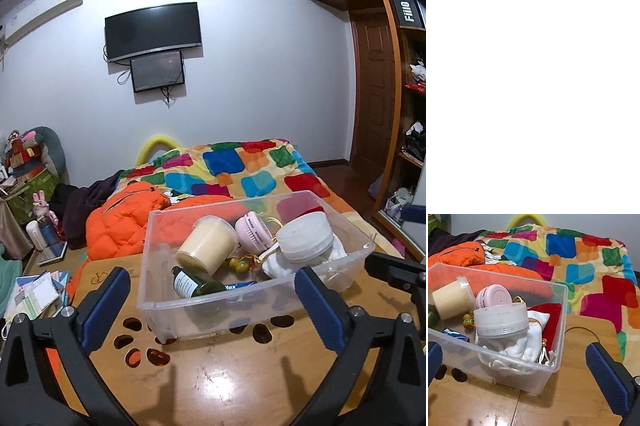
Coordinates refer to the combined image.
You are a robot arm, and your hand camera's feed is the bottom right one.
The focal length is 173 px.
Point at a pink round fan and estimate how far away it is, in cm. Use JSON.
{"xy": [493, 298], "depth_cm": 26.9}
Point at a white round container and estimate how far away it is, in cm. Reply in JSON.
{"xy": [502, 320], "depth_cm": 18.5}
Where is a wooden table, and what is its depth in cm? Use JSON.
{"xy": [516, 423], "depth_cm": 16.6}
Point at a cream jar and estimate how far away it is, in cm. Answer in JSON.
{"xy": [452, 300], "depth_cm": 26.4}
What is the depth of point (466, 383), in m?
0.21
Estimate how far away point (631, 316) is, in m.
0.46
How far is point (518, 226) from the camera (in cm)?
166.8
